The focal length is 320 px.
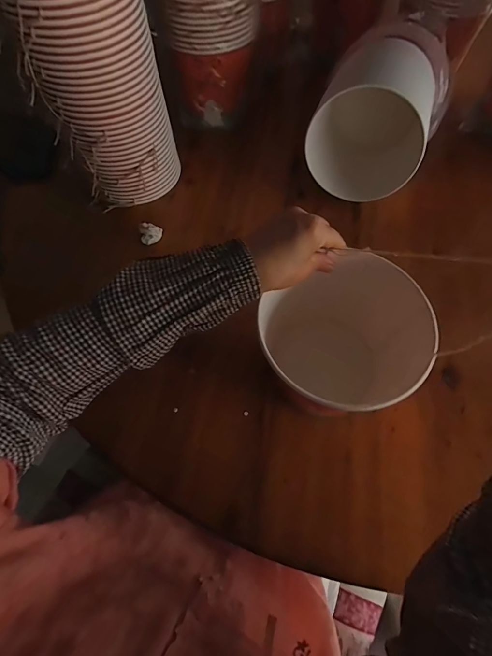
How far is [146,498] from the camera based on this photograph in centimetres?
49.7

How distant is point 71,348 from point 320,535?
1.028 feet

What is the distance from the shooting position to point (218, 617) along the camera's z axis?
31.1cm

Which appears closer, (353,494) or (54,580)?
(54,580)

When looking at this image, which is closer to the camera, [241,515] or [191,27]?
[241,515]

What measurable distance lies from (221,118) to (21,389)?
0.613 metres

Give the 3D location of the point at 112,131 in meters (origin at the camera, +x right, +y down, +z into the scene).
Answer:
(-0.186, -0.274, 0.449)

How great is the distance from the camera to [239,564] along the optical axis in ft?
1.397

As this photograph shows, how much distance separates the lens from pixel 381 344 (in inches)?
14.71

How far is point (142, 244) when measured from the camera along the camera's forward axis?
0.508 m

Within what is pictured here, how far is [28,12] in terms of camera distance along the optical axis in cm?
32.7

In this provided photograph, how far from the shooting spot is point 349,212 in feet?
1.768

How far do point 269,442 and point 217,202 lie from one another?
1.338ft

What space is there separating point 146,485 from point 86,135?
460 mm

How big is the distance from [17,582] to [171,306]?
212 millimetres

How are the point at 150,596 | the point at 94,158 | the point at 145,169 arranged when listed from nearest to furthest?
the point at 150,596, the point at 94,158, the point at 145,169

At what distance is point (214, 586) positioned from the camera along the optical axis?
14.14 inches

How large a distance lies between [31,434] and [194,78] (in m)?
0.623

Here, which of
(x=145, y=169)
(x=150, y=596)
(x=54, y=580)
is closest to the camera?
(x=54, y=580)

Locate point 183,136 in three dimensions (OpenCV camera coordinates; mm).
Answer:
(-120, -370, 622)

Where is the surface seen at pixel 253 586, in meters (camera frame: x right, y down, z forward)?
(0.009, 0.318, 0.395)

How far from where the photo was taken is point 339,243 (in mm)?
319

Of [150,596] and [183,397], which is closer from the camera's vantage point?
[150,596]
